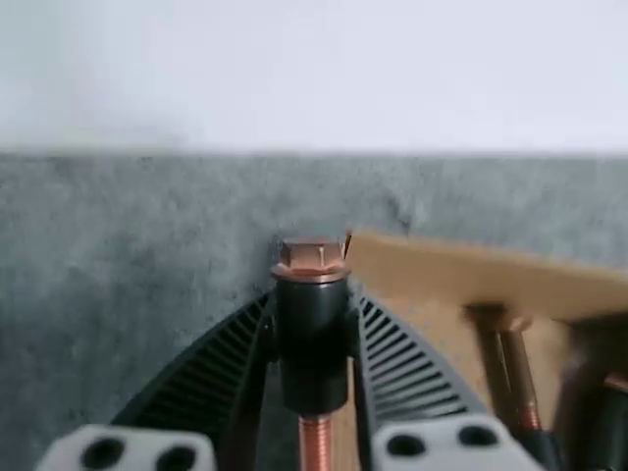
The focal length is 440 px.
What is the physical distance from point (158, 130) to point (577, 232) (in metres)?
0.279

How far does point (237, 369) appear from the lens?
3.95 inches

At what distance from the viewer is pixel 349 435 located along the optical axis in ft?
0.669

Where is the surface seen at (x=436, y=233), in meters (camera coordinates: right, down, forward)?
(0.075, -0.001, 0.273)

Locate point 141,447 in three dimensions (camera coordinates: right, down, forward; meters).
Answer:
(-0.028, 0.035, 0.073)

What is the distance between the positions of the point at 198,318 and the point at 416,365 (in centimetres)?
14.7

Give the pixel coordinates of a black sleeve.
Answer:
(312, 294)

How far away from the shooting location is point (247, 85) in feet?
0.881

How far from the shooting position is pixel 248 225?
25.7 centimetres

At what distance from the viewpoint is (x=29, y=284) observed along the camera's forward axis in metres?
0.219

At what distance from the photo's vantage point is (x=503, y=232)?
28.1 cm

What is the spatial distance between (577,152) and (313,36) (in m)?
0.226

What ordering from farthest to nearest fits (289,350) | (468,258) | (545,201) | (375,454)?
(545,201) → (468,258) → (289,350) → (375,454)

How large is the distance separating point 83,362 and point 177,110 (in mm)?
155

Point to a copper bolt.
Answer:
(312, 257)

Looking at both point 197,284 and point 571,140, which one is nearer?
point 197,284

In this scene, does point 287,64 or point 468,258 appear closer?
point 468,258

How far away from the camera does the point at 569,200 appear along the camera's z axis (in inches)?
12.06

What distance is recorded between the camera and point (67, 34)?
0.759 feet
